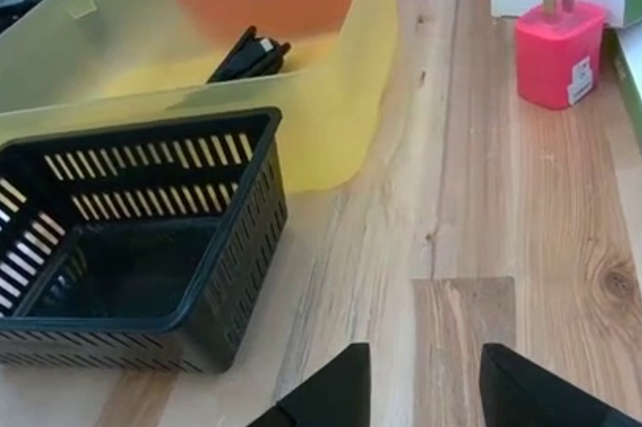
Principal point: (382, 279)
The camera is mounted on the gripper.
Q: Compute the offset of the small pink charger plug from the fingertips (where they meet when closed) in the camera frame, x right, y forward, z up, in centimeters.
A: 7.0, 12.0, 12.9
